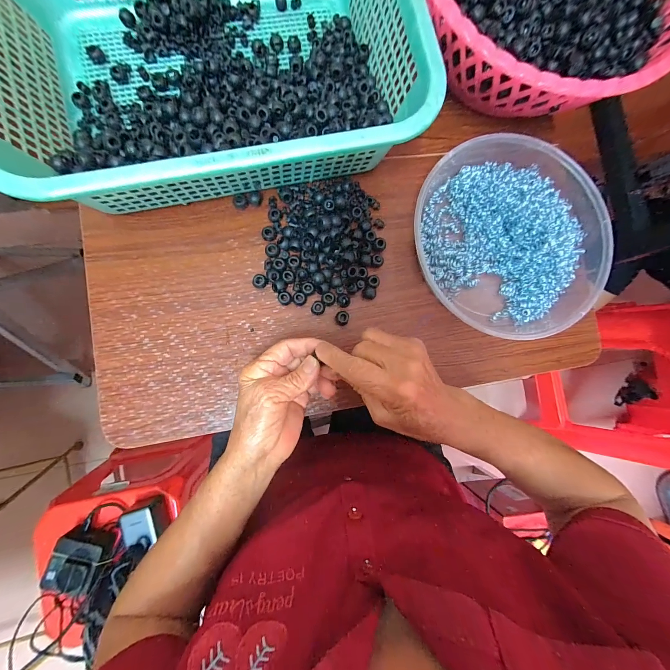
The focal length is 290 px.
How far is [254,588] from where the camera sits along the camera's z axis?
0.683 feet

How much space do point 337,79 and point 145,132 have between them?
210mm

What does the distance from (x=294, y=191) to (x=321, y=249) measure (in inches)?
3.05

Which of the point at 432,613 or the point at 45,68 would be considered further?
the point at 45,68

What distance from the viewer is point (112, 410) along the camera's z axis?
0.300 meters

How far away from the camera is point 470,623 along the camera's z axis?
0.543 ft

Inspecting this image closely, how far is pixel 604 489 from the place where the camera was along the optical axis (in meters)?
0.276

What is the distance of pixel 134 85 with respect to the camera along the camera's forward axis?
12.75 inches

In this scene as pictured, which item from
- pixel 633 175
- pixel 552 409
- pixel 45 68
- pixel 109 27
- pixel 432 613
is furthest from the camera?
pixel 552 409

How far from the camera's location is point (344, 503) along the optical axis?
0.892 ft

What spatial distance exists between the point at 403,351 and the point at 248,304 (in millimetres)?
186

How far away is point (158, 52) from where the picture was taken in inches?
13.02

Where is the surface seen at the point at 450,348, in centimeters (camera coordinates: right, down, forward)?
(13.7, 1.6, 34.5)

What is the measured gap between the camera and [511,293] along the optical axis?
34.4 cm

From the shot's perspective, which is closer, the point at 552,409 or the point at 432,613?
the point at 432,613

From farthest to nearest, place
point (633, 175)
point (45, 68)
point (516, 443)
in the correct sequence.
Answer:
point (633, 175) → point (45, 68) → point (516, 443)

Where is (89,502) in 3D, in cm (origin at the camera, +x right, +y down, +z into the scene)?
(-44.4, 30.3, 52.6)

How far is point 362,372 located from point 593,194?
0.355 metres

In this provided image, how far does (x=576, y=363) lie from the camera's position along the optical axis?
1.165 ft

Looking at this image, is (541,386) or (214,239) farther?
(541,386)

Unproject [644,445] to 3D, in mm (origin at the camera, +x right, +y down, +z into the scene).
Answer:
(816, 290, 765)

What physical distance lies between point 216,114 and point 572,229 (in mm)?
406

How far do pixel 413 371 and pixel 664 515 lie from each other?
154.0cm
